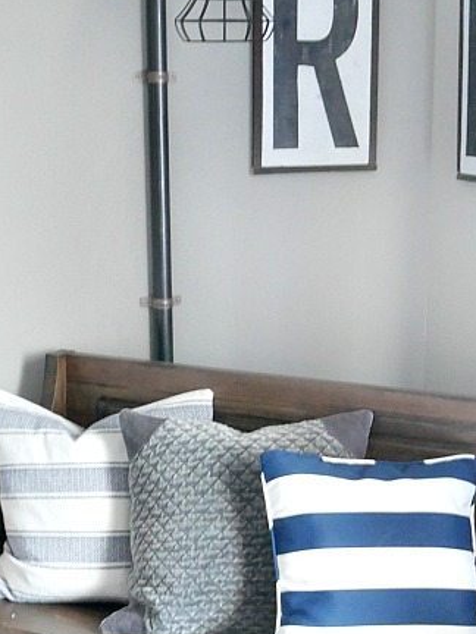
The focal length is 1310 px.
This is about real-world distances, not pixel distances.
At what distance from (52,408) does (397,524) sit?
93 cm

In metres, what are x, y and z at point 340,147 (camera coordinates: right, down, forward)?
(0.23, -0.38, 3.01)

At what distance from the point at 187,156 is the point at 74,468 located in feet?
2.56

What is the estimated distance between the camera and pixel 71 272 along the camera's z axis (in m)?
2.91

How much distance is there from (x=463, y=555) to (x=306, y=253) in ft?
3.29

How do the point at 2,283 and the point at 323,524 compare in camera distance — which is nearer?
the point at 323,524

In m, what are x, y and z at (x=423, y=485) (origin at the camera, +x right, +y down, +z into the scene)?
(0.32, 0.29, 2.27)

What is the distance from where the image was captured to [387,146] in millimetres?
3044

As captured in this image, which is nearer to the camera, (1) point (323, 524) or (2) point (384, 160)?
(1) point (323, 524)

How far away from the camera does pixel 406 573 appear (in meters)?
2.20

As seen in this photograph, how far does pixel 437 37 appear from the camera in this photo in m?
3.01

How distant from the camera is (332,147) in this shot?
3.00 m

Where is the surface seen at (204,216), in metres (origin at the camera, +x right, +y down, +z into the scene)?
(-0.07, -0.22, 2.98)

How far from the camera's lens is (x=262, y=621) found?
2.32m

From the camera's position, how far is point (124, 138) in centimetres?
291

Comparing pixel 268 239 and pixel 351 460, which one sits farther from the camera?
pixel 268 239

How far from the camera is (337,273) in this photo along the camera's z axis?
3.06 metres

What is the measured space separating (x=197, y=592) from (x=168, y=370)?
568 mm

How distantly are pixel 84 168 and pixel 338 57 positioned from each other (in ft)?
2.00

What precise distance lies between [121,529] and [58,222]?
28.6 inches

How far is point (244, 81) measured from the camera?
2962mm
